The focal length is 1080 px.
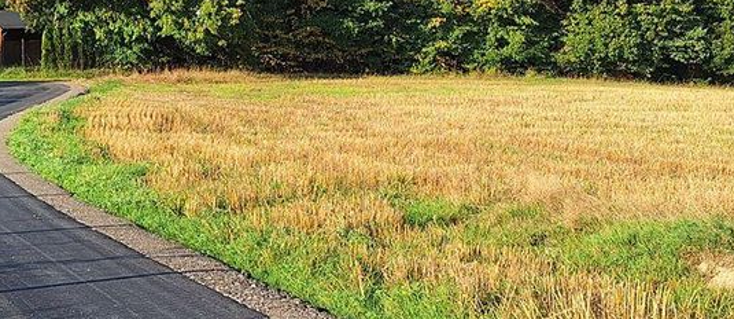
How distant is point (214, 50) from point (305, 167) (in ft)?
129

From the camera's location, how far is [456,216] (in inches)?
479

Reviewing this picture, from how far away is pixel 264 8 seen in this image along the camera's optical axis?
180 ft

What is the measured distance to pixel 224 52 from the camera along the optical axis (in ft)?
180

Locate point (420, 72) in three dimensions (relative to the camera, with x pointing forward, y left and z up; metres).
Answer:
(58.04, -2.82, 4.65)

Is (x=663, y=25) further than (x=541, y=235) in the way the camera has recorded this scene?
Yes

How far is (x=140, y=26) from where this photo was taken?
49.7 m

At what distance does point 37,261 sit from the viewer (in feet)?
30.5

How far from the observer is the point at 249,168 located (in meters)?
15.5

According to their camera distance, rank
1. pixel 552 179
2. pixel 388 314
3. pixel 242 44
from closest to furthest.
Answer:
pixel 388 314 → pixel 552 179 → pixel 242 44

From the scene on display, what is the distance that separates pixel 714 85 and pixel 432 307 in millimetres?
56628

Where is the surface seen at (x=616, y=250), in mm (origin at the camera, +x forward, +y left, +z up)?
(10042, -2266, -831)

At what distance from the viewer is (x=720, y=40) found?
2425 inches

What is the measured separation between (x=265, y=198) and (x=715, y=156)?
9930 millimetres

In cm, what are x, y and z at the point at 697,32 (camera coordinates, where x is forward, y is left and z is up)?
(6011, -1790, 690)

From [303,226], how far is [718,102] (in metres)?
31.3

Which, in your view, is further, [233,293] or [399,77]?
[399,77]

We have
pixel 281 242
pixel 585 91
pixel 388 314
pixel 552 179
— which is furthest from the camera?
pixel 585 91

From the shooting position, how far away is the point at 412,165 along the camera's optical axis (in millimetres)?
16565

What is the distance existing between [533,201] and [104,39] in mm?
40885

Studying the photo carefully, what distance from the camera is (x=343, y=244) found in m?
10.3

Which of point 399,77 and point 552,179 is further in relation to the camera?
point 399,77

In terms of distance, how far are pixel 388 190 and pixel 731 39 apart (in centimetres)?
5163
